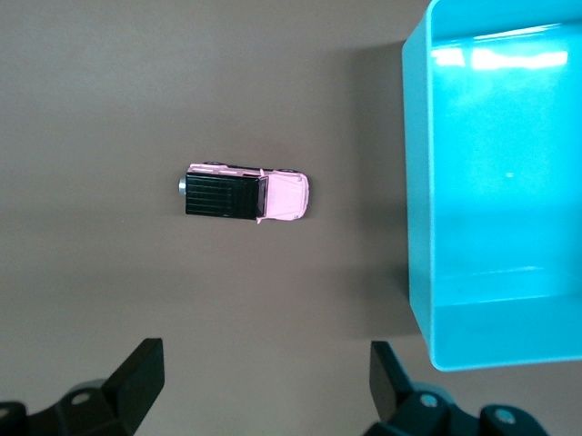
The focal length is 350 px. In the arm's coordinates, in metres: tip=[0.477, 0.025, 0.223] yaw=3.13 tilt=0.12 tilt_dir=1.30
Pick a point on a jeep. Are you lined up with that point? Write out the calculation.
Jeep: pixel (246, 193)
Where the gripper would land: (287, 228)
Gap right in the image ≈ -0.035 m
Gap up in the image ≈ 0.047 m
Image right, in the arm's axes = (cos(yaw), sin(yaw)) = (cos(3.13), sin(3.13)) = (-1.000, 0.012)
Image up, in the arm's axes = (-sin(yaw), cos(yaw)) = (-0.012, -1.000)
Move = gap right × image right + gap up × image up = -0.035 × (-1.000, 0.012) + 0.047 × (-0.012, -1.000) = (0.034, -0.047) m
New position = tip + move = (0.477, 0.025) + (0.034, -0.047) = (0.511, -0.022) m
Length of the move = √(0.034² + (-0.047)²) = 0.058 m
Lined up (within 0.02 m)? 0.058 ≥ 0.02, so no
